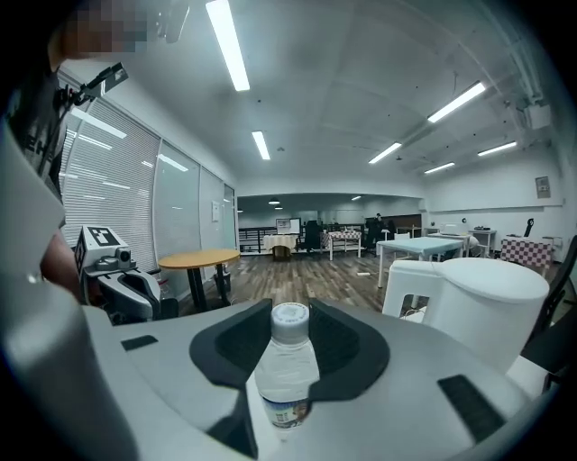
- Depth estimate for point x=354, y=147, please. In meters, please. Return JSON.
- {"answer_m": 3.840}
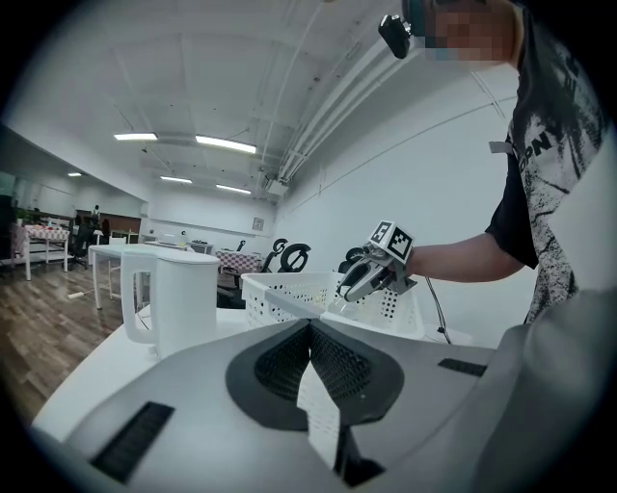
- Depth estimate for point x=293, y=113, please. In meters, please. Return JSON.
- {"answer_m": 2.215}
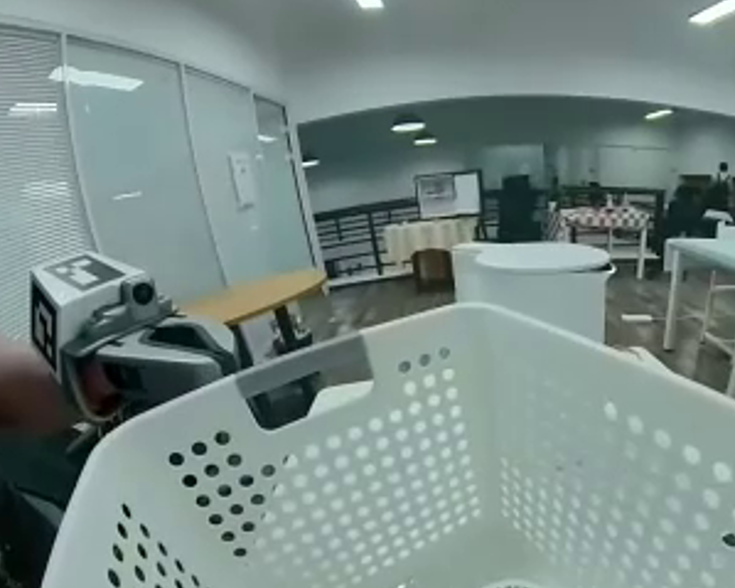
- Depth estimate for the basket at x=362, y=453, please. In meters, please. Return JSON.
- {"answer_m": 0.245}
